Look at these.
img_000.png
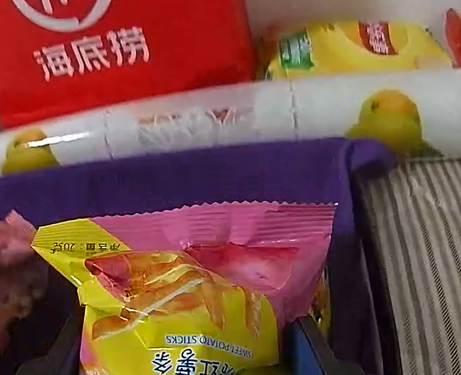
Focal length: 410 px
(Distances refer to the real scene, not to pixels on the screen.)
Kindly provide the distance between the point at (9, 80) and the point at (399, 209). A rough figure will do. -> roughly 31 centimeters
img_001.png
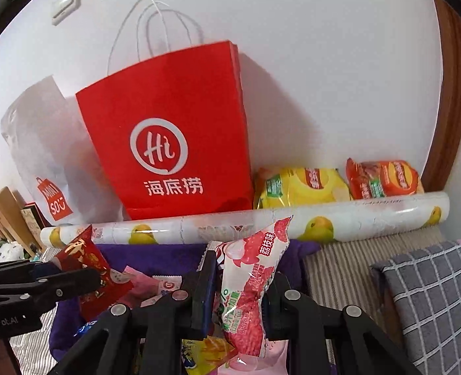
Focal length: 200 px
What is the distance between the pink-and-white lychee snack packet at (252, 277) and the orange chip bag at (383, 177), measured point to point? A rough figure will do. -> roughly 36 centimeters
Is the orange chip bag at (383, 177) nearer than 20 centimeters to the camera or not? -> no
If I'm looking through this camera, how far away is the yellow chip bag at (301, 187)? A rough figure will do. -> roughly 31 centimeters
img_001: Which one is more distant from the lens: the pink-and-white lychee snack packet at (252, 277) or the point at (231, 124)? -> the point at (231, 124)
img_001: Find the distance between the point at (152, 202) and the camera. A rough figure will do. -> roughly 31 centimeters
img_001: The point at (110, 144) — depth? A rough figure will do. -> roughly 25 centimeters
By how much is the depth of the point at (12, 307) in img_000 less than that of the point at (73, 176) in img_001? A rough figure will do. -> 6 centimeters
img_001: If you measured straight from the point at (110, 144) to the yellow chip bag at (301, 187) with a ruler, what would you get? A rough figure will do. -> roughly 30 centimeters
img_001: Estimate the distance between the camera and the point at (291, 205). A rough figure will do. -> roughly 30 centimeters
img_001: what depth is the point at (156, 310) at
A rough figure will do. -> roughly 6 centimeters
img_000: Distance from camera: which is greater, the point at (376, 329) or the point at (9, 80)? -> the point at (9, 80)
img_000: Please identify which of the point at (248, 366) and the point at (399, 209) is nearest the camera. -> the point at (248, 366)
